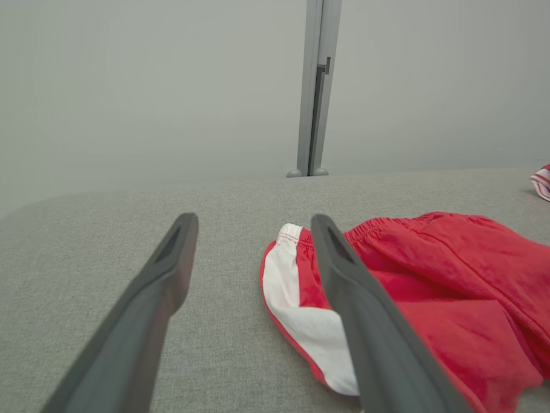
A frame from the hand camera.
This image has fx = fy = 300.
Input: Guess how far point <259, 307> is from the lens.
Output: Approx. 25.0 cm.
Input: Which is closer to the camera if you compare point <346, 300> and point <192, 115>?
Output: Point <346, 300>.
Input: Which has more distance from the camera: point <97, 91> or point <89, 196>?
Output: Point <97, 91>.
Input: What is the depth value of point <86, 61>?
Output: Approx. 58.6 cm.
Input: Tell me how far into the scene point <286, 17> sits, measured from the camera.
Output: Approx. 58.9 cm.
